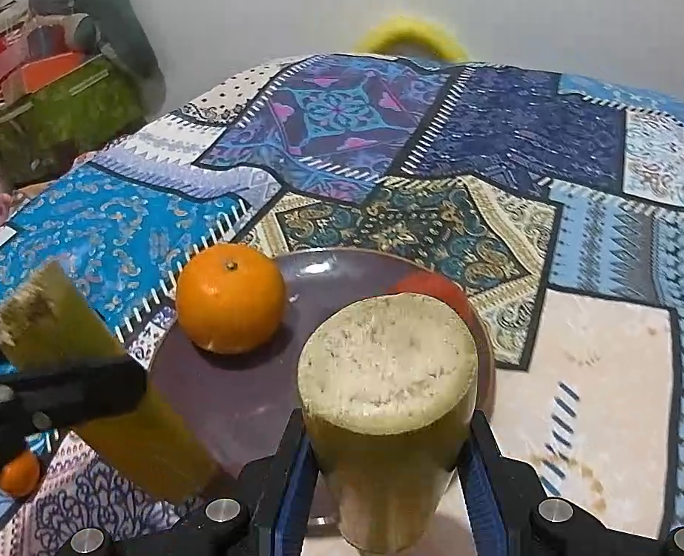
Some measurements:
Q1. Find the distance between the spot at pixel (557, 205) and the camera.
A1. 354 millimeters

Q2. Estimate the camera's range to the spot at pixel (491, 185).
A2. 373 millimeters

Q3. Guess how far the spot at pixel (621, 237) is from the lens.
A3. 325 millimeters

